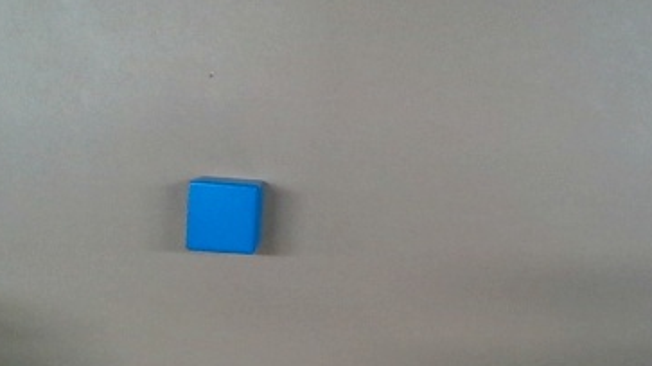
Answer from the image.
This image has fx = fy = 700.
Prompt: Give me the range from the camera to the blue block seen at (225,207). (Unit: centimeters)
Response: 49.1

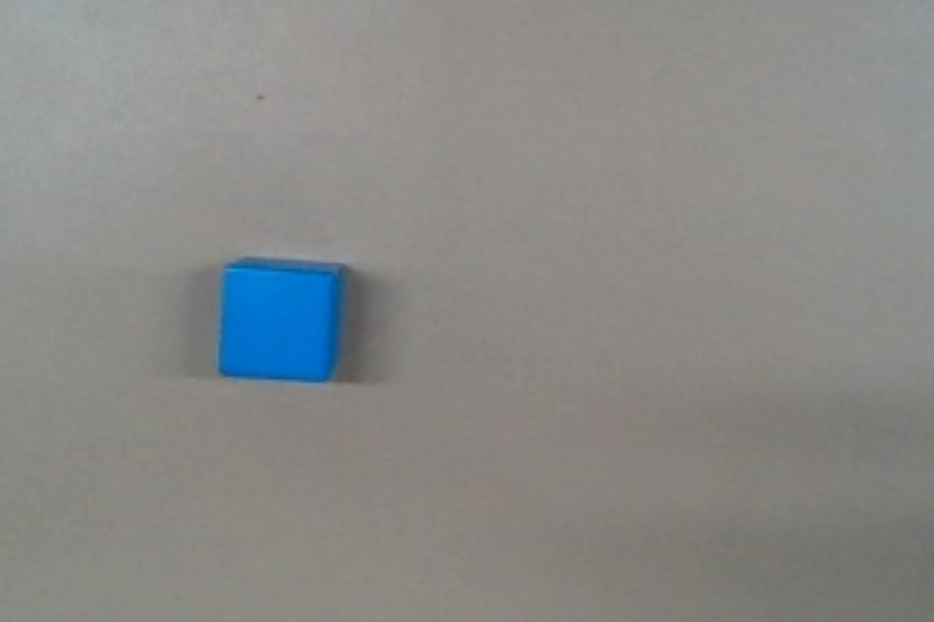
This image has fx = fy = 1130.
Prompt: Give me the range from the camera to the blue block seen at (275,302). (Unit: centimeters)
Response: 50.0

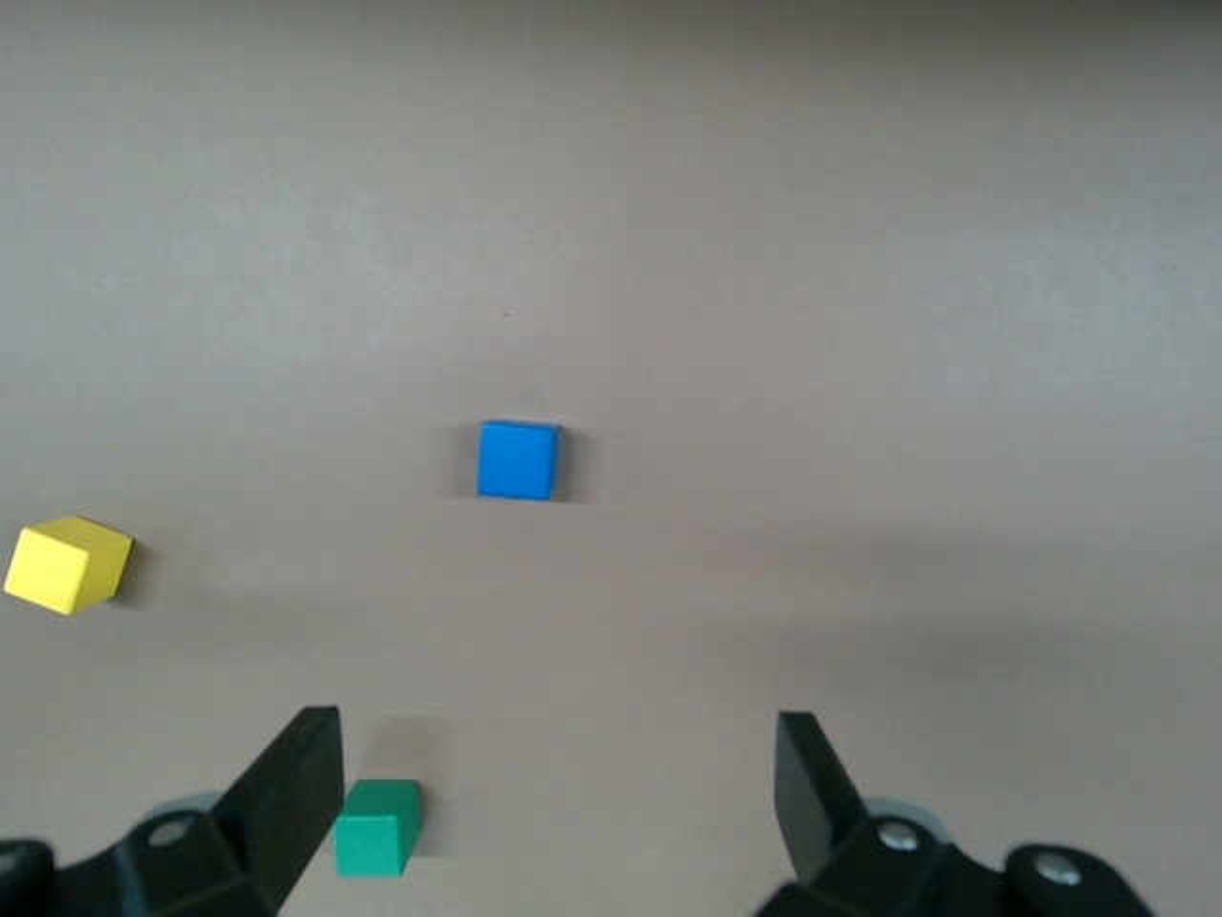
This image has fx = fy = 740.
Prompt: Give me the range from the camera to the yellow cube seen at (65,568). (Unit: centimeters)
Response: 50.9

